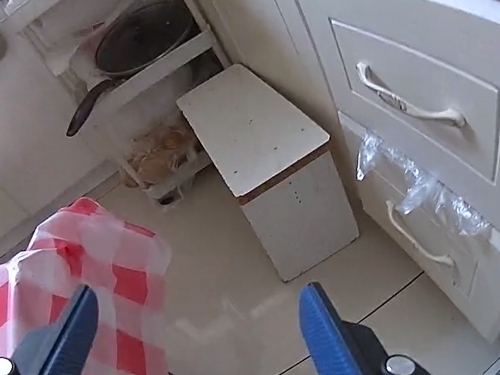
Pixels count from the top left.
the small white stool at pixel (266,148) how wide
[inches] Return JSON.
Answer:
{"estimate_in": 6.6}
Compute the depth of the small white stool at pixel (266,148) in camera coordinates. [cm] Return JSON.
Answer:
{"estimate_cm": 58.6}
